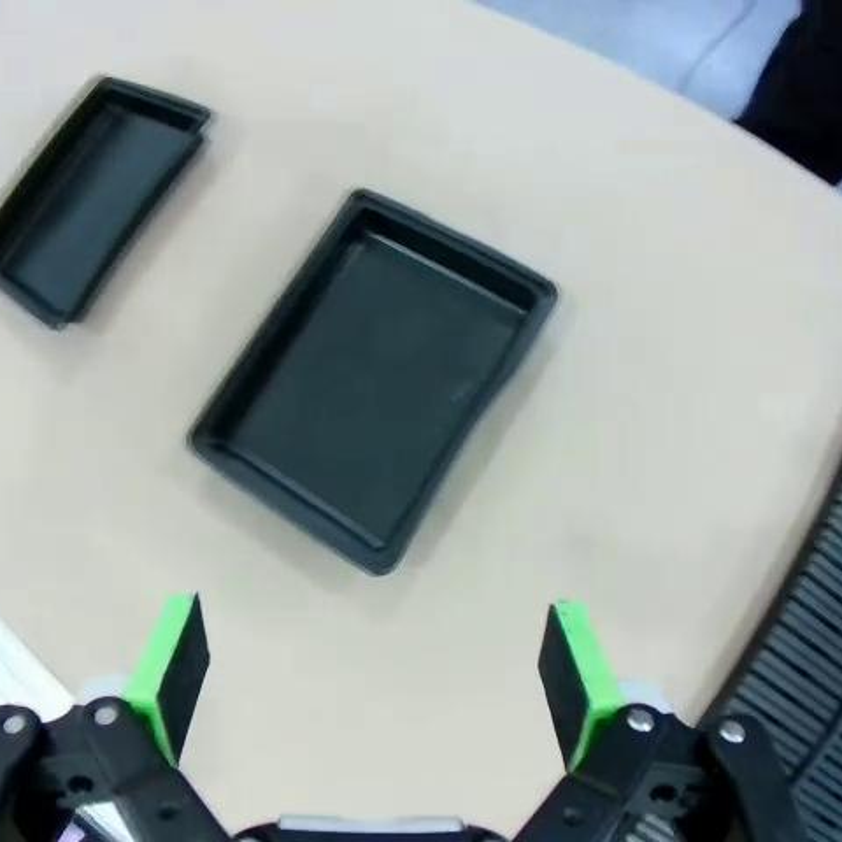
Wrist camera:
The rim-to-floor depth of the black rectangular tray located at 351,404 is 2.8 cm.
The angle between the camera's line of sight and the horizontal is 78°.
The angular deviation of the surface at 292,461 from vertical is 88°.
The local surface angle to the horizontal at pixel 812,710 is 2°.
